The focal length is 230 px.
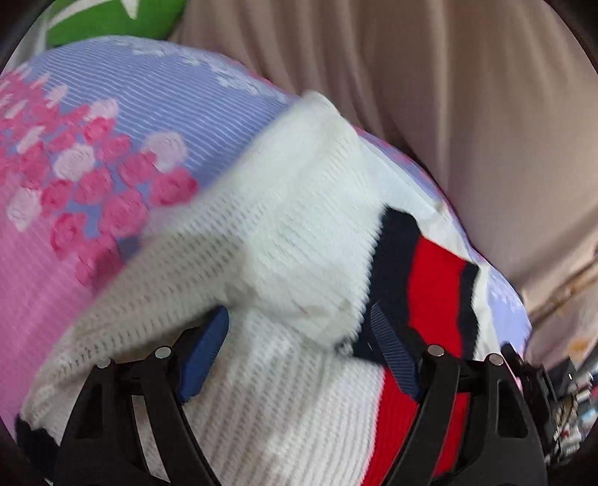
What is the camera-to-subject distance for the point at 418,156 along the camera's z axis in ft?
1.08

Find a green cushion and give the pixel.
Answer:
[108, 18]

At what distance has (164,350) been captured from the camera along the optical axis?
68 millimetres

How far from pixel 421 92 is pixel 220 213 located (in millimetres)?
306

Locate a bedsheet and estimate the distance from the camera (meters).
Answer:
(123, 111), 0.122 meters

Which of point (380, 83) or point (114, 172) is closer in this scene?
point (114, 172)

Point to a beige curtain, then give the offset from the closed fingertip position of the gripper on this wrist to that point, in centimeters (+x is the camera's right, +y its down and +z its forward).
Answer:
[467,111], offset (23.6, -22.0, 8.4)

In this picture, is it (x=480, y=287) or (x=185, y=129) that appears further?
(x=480, y=287)

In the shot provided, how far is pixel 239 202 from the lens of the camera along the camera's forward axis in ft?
0.43

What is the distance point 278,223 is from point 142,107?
15.4 cm

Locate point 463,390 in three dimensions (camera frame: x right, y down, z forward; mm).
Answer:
(63, 56, 56)

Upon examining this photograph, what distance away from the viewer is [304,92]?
314 mm

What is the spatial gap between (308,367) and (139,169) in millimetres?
163

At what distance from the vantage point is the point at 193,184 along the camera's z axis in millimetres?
135

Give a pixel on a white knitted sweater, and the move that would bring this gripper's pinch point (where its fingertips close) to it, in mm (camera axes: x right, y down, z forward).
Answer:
(283, 239), offset (-8, -38, 10)

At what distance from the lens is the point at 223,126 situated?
0.536ft

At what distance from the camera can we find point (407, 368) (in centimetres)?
7.0

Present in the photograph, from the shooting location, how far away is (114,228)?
0.10m

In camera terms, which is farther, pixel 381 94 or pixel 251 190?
pixel 381 94

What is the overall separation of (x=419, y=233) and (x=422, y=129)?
18.2 centimetres

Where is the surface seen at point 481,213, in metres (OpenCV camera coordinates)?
(0.347, -0.059, 0.330)
